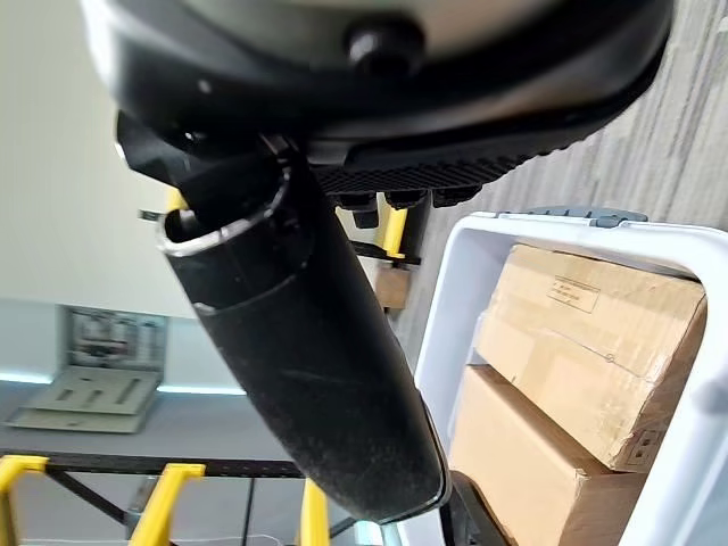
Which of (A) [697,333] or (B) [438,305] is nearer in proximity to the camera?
(A) [697,333]

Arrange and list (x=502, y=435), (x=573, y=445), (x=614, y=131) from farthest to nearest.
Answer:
(x=614, y=131), (x=502, y=435), (x=573, y=445)

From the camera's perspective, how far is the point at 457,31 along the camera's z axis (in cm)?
4.4

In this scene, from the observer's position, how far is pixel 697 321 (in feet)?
0.91

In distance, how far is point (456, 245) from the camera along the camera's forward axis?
526mm

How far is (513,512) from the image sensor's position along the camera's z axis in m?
0.41

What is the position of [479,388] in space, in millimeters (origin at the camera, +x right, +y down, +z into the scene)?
(167, 156, 499)

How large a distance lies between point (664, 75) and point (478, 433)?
79.6 cm

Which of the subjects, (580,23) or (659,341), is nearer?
(580,23)

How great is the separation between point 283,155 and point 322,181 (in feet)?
0.06

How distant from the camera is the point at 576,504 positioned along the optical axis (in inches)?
13.03

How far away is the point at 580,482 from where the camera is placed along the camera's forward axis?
33.0cm

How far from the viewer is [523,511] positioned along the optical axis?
0.39m

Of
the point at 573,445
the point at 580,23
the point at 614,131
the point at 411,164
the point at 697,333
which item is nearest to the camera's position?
the point at 580,23

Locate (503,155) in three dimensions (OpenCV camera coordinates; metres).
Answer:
(0.026, -0.024, 0.066)

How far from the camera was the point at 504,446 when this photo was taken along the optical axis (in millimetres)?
435

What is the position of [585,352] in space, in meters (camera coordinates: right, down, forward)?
(0.231, 0.075, 0.360)

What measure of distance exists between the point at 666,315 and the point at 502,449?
249 millimetres

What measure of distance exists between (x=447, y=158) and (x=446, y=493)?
0.268ft

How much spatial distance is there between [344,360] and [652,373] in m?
0.35

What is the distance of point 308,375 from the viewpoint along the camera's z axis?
62 millimetres

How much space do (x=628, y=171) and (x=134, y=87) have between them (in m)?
0.94
